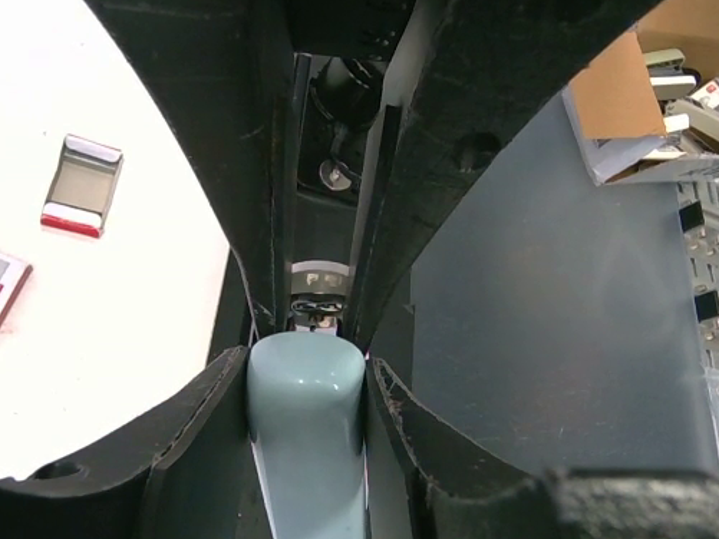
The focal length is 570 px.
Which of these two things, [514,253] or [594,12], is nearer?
[594,12]

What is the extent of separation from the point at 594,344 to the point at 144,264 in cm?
43.0

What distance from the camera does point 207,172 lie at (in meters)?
0.10

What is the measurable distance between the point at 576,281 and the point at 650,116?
0.17 metres

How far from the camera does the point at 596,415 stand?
53.5cm

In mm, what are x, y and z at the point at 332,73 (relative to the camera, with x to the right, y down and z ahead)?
(-23, -161, 473)

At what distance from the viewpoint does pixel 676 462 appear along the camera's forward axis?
0.56 meters

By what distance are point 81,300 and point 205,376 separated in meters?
0.28

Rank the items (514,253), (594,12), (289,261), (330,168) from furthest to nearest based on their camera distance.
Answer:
(514,253)
(330,168)
(289,261)
(594,12)

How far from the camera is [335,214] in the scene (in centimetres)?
47.9

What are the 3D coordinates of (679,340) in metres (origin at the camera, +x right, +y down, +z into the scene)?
(0.349, 0.078, 0.630)

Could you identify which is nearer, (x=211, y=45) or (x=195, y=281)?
(x=211, y=45)

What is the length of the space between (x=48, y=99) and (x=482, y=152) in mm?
407

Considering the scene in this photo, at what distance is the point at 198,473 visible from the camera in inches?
3.43

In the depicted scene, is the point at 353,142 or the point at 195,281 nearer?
the point at 195,281

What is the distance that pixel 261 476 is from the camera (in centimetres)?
14.7

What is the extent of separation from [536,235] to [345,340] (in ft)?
1.60

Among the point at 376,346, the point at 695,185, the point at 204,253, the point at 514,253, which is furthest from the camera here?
the point at 695,185

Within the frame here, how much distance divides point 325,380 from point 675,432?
57.2cm

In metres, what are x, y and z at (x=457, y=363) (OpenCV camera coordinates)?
(0.083, 0.080, 0.482)

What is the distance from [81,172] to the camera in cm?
38.9

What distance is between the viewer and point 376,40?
0.393 ft

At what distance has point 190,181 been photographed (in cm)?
42.9
